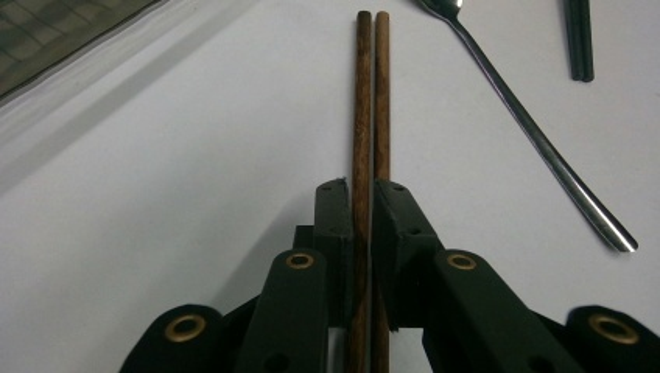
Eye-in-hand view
Prompt: Which one's nearer, point 511,170 or point 173,348?
Response: point 173,348

Prompt: How much farther than point 8,235 is the brown chopsticks at 363,95 from the camera in cm?
Response: 3.8

Prompt: Which of point 288,288 or point 481,108 is the shorter distance from the camera?
Response: point 288,288

Prompt: What depth does the camera see the spoon at 537,140 at in cm?
Response: 15.0

Prompt: I want to know how far point 449,230 is from the camera. Answer in cm.
Response: 12.8

Prompt: Say the depth of point 561,263. Answer in cm.
Response: 12.7

